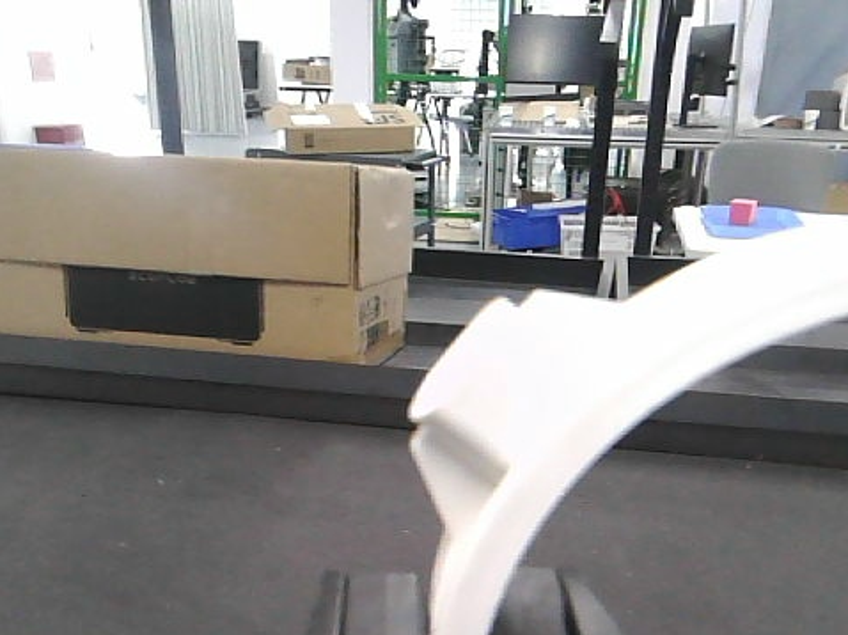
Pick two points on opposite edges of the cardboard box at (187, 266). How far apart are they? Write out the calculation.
Real span ≈ 21.4 cm
Edge pixels: (183, 346), (193, 159)
Span in pixels = √((193 − 183)² + (346 − 159)²) = 187 px
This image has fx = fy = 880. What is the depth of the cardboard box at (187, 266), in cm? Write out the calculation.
Distance = focal length × real span / span in pixels = 880 × 21.4 / 187 = 100.7 cm
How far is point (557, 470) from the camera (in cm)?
8.3
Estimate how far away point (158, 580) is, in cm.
72.3
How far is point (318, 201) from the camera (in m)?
0.946
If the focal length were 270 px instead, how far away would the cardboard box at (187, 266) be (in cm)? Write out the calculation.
Distance = focal length × real span / span in pixels = 270 × 21.4 / 187 = 30.9 cm
